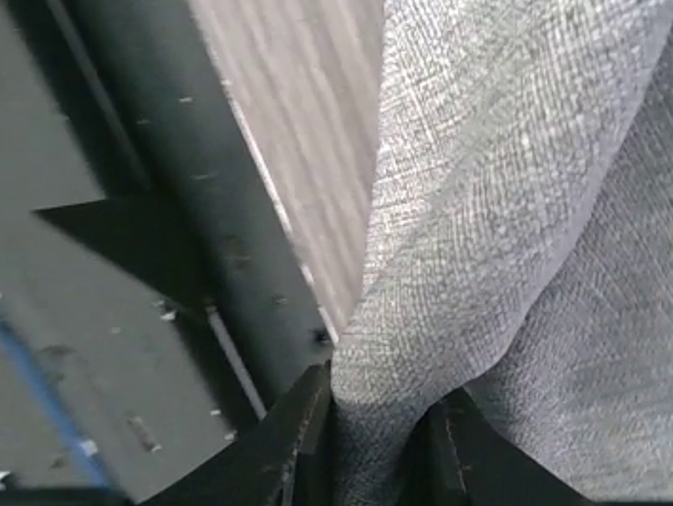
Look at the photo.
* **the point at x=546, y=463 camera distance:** 5.6 inches
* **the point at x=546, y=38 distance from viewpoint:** 3.9 inches
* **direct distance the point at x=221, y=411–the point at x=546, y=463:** 3.5 inches
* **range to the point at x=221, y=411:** 7.8 inches
